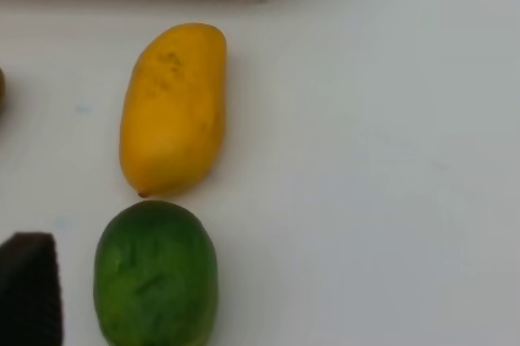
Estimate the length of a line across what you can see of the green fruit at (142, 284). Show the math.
Real size ≈ 5.6 cm
Edge pixels: (93, 284), (217, 284)
Apparent size = 217 − 93 = 124 px
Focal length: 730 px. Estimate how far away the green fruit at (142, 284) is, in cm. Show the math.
Distance = focal length × real size / apparent size = 730 × 5.6 / 124 = 33.0 cm
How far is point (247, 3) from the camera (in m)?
0.528
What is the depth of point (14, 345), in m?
0.101
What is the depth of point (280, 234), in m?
0.411
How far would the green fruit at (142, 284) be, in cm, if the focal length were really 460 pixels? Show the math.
Distance = focal length × real size / apparent size = 460 × 5.6 / 124 = 20.8 cm
